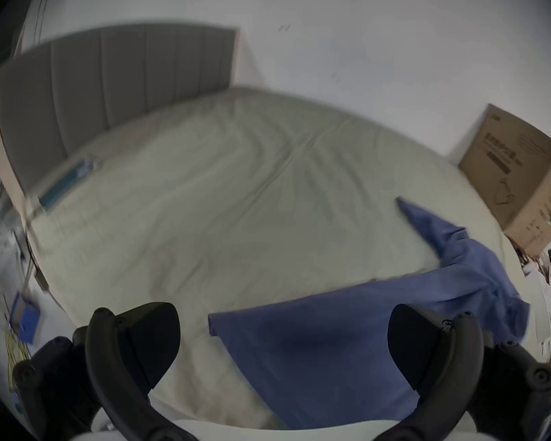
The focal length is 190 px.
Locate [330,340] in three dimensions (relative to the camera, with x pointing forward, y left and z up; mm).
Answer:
(157, -51, -115)

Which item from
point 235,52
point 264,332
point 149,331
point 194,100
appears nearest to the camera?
point 149,331

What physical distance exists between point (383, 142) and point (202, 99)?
0.74 metres

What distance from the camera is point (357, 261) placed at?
23.4cm

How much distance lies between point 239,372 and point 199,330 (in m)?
0.05

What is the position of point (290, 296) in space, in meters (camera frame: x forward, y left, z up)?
(0.191, -0.015, -0.079)

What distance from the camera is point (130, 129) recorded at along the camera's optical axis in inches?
16.11

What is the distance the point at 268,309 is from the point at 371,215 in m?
0.23

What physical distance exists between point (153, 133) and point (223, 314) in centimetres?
46.7

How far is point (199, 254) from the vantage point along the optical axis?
207 mm

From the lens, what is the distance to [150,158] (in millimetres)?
321

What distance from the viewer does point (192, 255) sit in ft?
0.67

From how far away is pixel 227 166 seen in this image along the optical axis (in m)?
0.33

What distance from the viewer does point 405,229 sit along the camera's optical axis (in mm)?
293

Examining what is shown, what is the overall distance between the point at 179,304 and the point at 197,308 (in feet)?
0.06

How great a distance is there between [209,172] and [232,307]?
0.23 m

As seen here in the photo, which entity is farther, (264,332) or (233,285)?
(233,285)

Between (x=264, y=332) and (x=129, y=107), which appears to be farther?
(x=129, y=107)

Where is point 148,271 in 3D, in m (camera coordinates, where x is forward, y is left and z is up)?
(0.179, 0.139, -0.057)

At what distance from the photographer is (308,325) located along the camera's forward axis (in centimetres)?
16.5

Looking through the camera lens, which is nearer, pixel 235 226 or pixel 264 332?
pixel 264 332

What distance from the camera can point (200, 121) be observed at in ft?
1.54

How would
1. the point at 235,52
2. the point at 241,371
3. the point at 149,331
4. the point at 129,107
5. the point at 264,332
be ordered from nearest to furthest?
the point at 149,331
the point at 241,371
the point at 264,332
the point at 129,107
the point at 235,52
